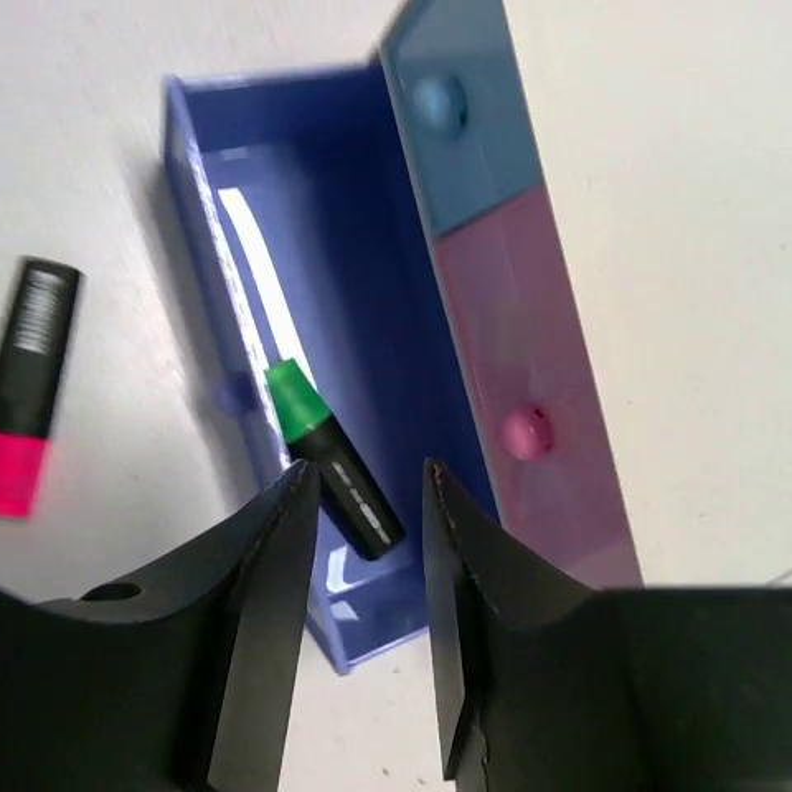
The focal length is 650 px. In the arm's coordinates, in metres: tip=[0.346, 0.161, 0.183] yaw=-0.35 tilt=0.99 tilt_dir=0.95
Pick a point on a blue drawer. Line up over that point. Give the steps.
Blue drawer: at (449, 48)
Where the gripper would land: (252, 457)
Error right in the image ≈ 0.040 m
Error up in the image ≈ 0.134 m
Image right, in the arm's axes = (cos(yaw), sin(yaw)) = (cos(-0.35), sin(-0.35)) = (0.939, -0.343)
Image up, in the arm's axes = (-sin(yaw), cos(yaw)) = (0.343, 0.939)
Move = error right × image right + error up × image up = 0.040 × (0.939, -0.343) + 0.134 × (0.343, 0.939) = (0.084, 0.112) m
Target = tip + move = (0.346, 0.161) + (0.084, 0.112) = (0.430, 0.273) m
Distance to move = √(0.084² + 0.112²) = 0.140 m
Already lined up (within 0.02 m)? 0.140 ≥ 0.02, so no
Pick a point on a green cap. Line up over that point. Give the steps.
Green cap: at (302, 408)
Where the gripper would land: (252, 457)
Error right in the image ≈ 0.021 m
Error up in the image ≈ 0.022 m
Image right, in the arm's axes = (cos(yaw), sin(yaw)) = (cos(-0.35), sin(-0.35)) = (0.939, -0.343)
Image up, in the arm's axes = (-sin(yaw), cos(yaw)) = (0.343, 0.939)
Move = error right × image right + error up × image up = 0.021 × (0.939, -0.343) + 0.022 × (0.343, 0.939) = (0.027, 0.013) m
Target = tip + move = (0.346, 0.161) + (0.027, 0.013) = (0.373, 0.174) m
Distance to move = √(0.027² + 0.013²) = 0.030 m
Already lined up (within 0.02 m)? 0.030 ≥ 0.02, so no
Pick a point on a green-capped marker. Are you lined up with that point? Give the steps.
Green-capped marker: at (360, 512)
Where the gripper would land: (252, 457)
Error right in the image ≈ 0.051 m
Error up in the image ≈ -0.026 m
Image right, in the arm's axes = (cos(yaw), sin(yaw)) = (cos(-0.35), sin(-0.35)) = (0.939, -0.343)
Image up, in the arm's axes = (-sin(yaw), cos(yaw)) = (0.343, 0.939)
Move = error right × image right + error up × image up = 0.051 × (0.939, -0.343) + (-0.026) × (0.343, 0.939) = (0.039, -0.042) m
Target = tip + move = (0.346, 0.161) + (0.039, -0.042) = (0.385, 0.119) m
Distance to move = √(0.039² + (-0.042)²) = 0.057 m
Lined up (within 0.02 m)? 0.057 ≥ 0.02, so no
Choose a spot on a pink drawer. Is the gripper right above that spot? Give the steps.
Pink drawer: at (504, 276)
Where the gripper would land: (252, 457)
Error right in the image ≈ 0.062 m
Error up in the image ≈ 0.063 m
Image right, in the arm's axes = (cos(yaw), sin(yaw)) = (cos(-0.35), sin(-0.35)) = (0.939, -0.343)
Image up, in the arm's axes = (-sin(yaw), cos(yaw)) = (0.343, 0.939)
Move = error right × image right + error up × image up = 0.062 × (0.939, -0.343) + 0.063 × (0.343, 0.939) = (0.080, 0.038) m
Target = tip + move = (0.346, 0.161) + (0.080, 0.038) = (0.426, 0.199) m
Distance to move = √(0.080² + 0.038²) = 0.089 m
Lined up (within 0.02 m)? 0.089 ≥ 0.02, so no
